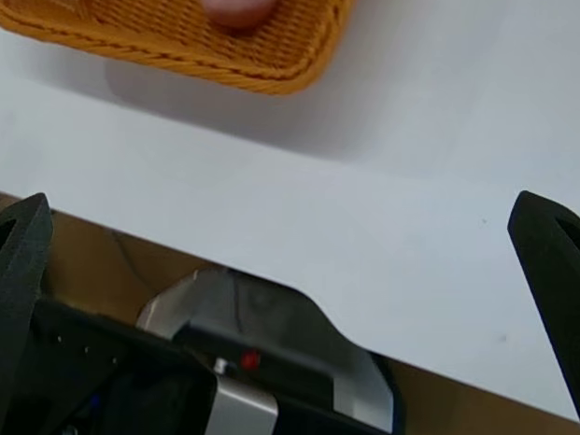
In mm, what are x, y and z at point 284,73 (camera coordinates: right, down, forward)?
(-5, -88, 380)

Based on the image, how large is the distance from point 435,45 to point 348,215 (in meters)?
0.135

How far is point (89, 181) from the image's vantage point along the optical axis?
459mm

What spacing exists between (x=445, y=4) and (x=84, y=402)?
39.5 centimetres

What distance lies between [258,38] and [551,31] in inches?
7.94

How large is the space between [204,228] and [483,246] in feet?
0.634

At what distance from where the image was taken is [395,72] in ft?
1.483

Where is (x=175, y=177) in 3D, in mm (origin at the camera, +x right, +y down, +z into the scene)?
(-88, -30, 454)

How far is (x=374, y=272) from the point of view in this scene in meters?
0.434

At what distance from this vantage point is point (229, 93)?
1.508 ft

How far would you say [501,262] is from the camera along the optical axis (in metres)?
0.429

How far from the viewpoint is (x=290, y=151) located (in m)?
0.450

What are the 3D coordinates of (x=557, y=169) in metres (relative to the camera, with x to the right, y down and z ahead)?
(0.175, -0.031, 0.435)

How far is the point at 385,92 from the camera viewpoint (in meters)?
0.450

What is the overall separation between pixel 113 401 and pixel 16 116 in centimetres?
24.6

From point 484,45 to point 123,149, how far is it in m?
0.270

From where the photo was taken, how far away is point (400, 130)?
44.6 centimetres

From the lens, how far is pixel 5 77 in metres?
0.476
